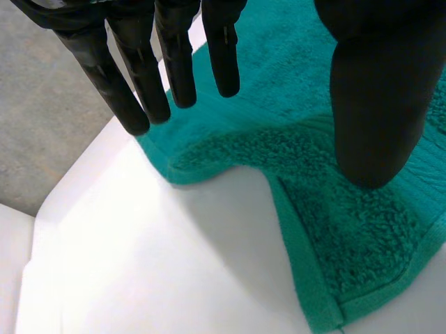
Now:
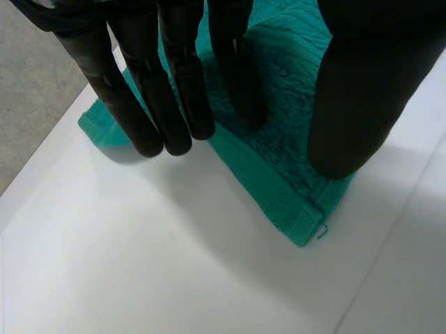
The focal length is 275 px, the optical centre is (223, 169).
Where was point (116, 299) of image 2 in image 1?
[167, 318]
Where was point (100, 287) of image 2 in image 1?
[152, 302]
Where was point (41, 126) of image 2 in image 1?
[93, 125]
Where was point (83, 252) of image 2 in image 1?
[135, 263]
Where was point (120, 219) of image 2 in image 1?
[172, 238]
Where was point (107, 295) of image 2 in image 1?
[159, 312]
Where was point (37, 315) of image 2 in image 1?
[92, 315]
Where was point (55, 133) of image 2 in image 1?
[106, 133]
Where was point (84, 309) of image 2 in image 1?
[137, 321]
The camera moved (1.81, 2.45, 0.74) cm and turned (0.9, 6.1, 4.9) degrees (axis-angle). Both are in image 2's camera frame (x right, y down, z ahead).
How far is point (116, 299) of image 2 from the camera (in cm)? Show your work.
Same point in image 1: (167, 318)
Lens distortion: small
Without the rotation = (167, 318) rotated by (-0.9, -6.1, -4.9) degrees = (149, 333)
Parallax in y = 333 - 299 = 34 px
Pixels from centre = 333 - 169 = 164 px
Depth = (focal length × move down - pixels from centre × move ahead) / parallax = (275 × 2.45 - 164 × 0.74) / 34 = (673.75 - 121.36) / 34 = 552.39 / 34 = 16.2 cm
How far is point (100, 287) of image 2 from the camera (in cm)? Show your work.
Same point in image 1: (152, 302)
Lens distortion: small
Without the rotation = (152, 302) rotated by (-0.9, -6.1, -4.9) degrees = (132, 319)
Parallax in x = 132 - 100 = 32 px
Pixels from centre = 132 - 223 = -91 px
Depth = (focal length × move right - pixels from centre × move ahead) / parallax = (275 × 1.81 - (-91) × 0.74) / 32 = (497.75 - (-67.34)) / 32 = 565.09 / 32 = 17.7 cm
